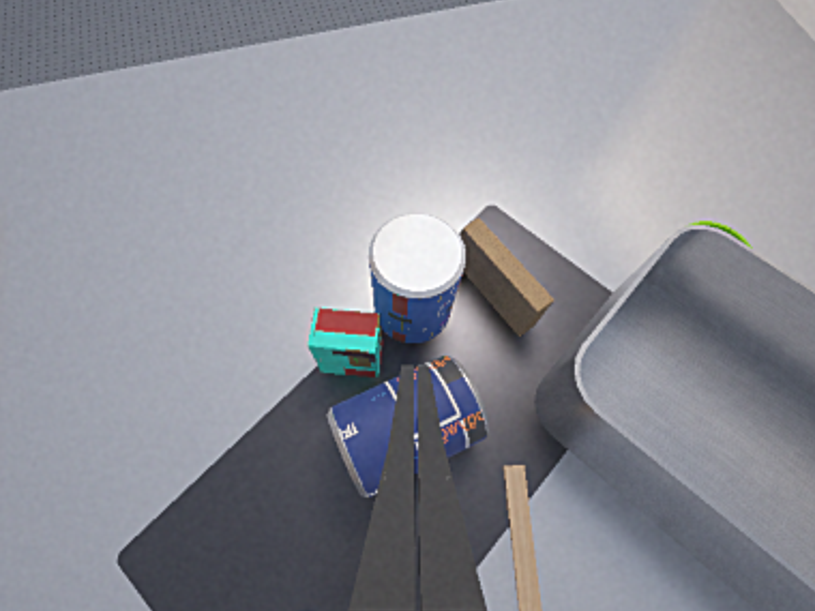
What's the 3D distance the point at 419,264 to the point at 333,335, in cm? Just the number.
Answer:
9
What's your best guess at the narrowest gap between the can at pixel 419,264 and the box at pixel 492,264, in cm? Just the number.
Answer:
3
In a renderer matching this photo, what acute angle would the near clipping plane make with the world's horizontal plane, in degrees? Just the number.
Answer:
24
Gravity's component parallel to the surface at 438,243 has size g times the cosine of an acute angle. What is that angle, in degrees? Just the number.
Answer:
90
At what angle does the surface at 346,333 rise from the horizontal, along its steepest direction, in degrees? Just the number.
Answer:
0
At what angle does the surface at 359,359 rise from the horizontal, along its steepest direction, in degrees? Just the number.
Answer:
88
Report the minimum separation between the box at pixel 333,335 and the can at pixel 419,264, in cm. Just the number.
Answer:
1
